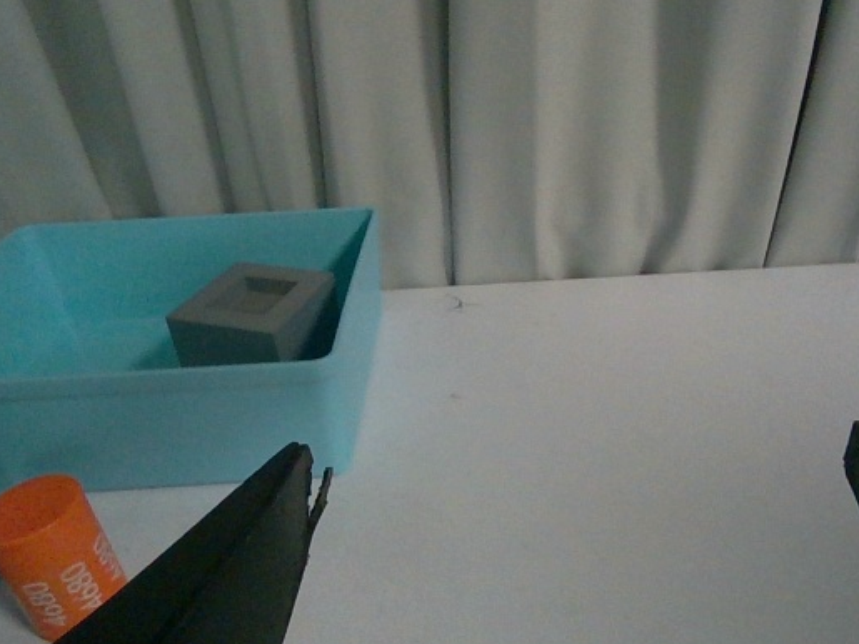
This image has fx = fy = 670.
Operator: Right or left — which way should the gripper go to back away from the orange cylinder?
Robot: Right.
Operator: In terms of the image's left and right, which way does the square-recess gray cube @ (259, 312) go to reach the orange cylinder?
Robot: Left.
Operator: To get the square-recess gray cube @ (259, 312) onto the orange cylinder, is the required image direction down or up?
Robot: Down.
